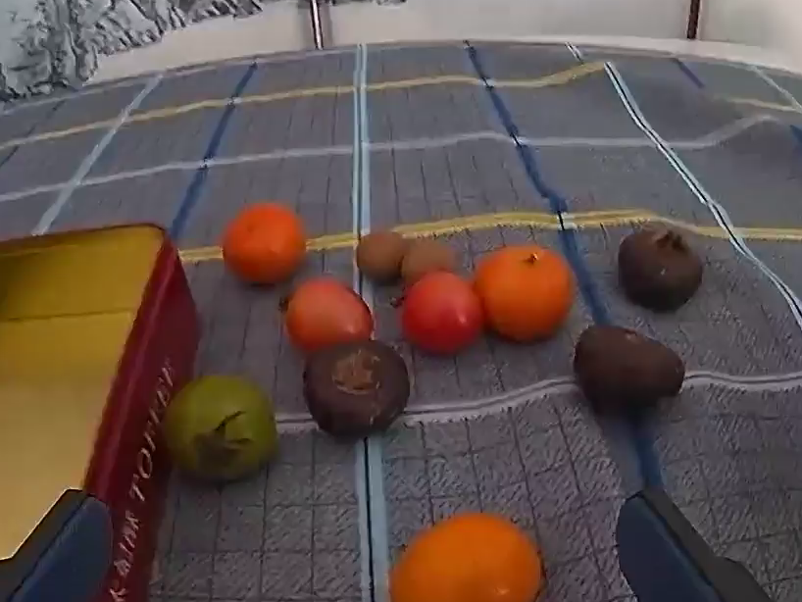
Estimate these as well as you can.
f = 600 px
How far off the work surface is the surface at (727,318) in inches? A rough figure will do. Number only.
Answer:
0
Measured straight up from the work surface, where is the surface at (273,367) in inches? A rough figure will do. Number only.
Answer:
0
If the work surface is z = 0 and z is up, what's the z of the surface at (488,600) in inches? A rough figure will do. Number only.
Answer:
1
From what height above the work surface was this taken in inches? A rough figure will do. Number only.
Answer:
7
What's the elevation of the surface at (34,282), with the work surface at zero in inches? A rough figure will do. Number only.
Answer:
1
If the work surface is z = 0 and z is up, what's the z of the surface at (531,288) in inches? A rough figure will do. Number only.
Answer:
1
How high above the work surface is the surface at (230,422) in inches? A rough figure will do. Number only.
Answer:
1
